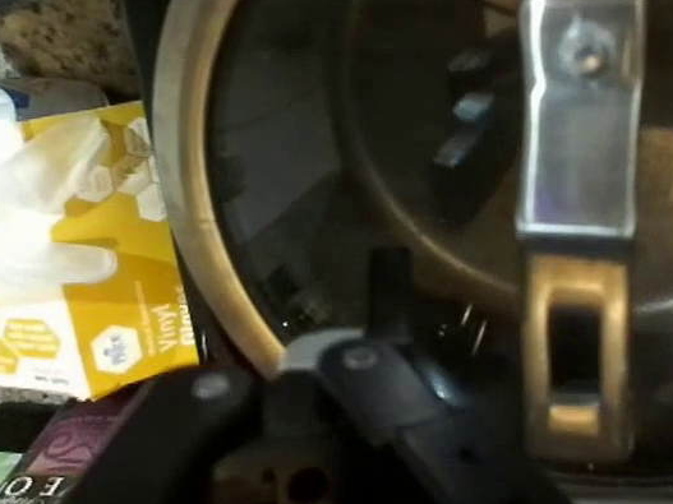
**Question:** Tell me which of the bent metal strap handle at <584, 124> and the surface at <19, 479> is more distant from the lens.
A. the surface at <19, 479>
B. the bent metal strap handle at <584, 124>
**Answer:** A. the surface at <19, 479>

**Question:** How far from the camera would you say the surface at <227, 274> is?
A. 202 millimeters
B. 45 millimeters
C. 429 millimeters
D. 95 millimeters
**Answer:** A. 202 millimeters

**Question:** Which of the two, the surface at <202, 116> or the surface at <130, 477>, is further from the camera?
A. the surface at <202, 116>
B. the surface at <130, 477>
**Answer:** A. the surface at <202, 116>

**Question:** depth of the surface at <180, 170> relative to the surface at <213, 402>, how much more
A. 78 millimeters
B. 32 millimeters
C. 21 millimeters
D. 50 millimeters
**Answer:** A. 78 millimeters

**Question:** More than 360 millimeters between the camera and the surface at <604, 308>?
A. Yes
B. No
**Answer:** B. No

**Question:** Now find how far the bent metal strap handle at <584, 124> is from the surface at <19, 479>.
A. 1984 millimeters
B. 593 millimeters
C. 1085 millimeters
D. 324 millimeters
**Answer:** D. 324 millimeters

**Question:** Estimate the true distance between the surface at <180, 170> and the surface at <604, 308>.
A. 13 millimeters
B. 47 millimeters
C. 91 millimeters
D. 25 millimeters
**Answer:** C. 91 millimeters

